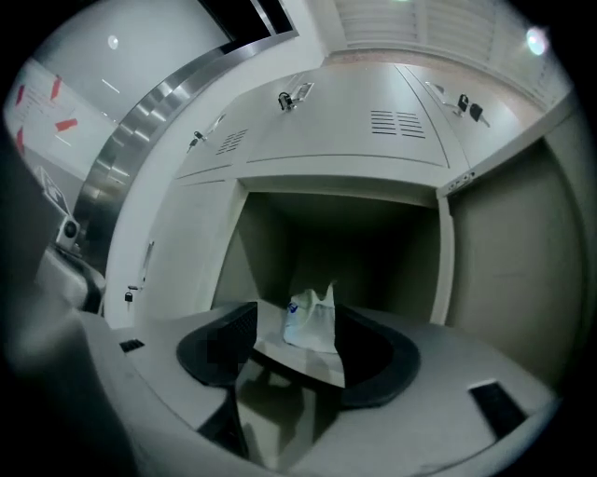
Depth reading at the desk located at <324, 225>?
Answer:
I'd need a view that shows the desk, and this one doesn't.
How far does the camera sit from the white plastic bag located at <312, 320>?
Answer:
roughly 0.186 meters
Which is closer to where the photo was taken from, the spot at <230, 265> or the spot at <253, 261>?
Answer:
the spot at <230, 265>
